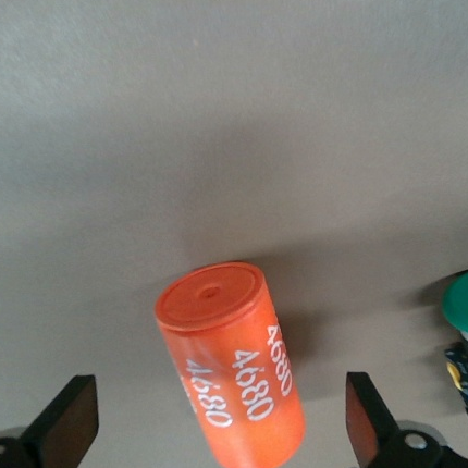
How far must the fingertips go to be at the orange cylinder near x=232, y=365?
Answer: approximately 1.4 cm
